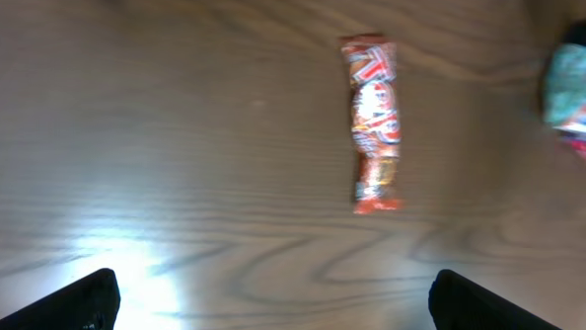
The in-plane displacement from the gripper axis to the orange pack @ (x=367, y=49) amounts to 3.4 inches to the right and 1.8 inches up.
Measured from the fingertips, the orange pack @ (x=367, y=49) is 10.4 inches away.
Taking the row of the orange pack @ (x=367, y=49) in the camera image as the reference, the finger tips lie below it.
